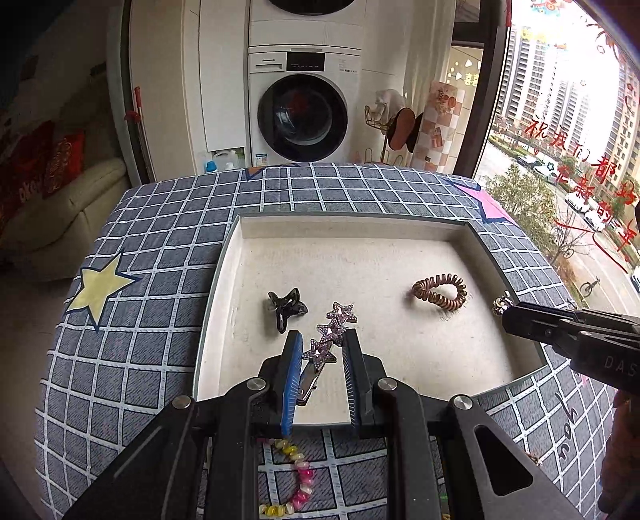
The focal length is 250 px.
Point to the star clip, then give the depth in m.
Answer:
(329, 335), 0.126 m

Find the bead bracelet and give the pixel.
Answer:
[297, 476]

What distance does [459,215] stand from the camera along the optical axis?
0.357 meters

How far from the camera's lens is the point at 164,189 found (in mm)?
367

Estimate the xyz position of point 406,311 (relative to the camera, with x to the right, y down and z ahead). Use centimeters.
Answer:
(7.8, 3.5, 22.0)

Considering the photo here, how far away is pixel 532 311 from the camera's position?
4.44 inches

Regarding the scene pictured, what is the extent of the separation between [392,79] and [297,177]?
1251 mm

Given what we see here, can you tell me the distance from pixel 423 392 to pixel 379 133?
1.471m

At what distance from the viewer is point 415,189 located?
0.404 meters

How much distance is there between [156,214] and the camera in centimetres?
31.6

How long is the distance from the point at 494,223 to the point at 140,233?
577 millimetres

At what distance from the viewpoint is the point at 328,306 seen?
22.0cm

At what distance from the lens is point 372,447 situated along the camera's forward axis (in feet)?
0.463

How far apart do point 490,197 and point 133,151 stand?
1.372 meters

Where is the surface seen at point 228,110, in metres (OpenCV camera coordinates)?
(-0.510, -0.886, 1.055)

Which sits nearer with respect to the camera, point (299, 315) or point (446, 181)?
point (299, 315)

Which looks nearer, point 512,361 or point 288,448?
point 288,448

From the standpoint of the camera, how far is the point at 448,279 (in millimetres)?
226

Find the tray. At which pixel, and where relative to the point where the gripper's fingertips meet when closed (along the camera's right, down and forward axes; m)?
(484, 256), offset (0.195, -0.055, 0.121)

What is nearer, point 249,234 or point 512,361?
point 512,361
